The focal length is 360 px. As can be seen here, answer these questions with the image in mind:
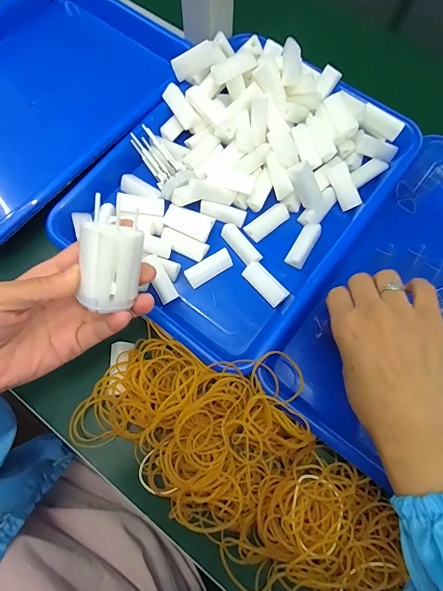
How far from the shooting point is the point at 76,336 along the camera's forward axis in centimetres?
26.2

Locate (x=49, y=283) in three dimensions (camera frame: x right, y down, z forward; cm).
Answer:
(-11.0, -0.8, 23.1)

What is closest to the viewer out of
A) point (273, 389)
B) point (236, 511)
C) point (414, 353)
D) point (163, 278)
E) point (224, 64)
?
point (414, 353)

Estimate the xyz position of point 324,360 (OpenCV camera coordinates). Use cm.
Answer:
(9.4, 5.9, 32.7)

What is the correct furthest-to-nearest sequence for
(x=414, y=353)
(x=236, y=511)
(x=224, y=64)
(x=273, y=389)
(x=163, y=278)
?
(x=224, y=64), (x=163, y=278), (x=273, y=389), (x=236, y=511), (x=414, y=353)

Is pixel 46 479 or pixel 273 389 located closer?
pixel 273 389

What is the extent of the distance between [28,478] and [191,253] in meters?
0.25

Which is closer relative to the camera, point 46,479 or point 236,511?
point 236,511

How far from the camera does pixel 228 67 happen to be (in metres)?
0.37

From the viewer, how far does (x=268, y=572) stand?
0.28 m

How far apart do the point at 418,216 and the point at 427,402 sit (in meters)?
0.23

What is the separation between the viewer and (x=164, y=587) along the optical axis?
34.4 cm

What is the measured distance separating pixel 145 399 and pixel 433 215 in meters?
0.34

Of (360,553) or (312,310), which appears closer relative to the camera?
(360,553)

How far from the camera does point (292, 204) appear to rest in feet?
1.20

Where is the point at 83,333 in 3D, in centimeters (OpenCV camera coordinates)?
(-10.0, 2.7, 26.1)

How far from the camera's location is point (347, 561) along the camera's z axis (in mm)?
264

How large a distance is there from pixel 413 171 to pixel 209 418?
1.083ft

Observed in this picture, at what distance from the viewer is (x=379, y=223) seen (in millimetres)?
375

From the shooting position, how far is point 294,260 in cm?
34.5

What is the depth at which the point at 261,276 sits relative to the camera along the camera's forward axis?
338mm

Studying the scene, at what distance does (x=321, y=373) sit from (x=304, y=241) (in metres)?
0.13

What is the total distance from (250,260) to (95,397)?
0.18 meters
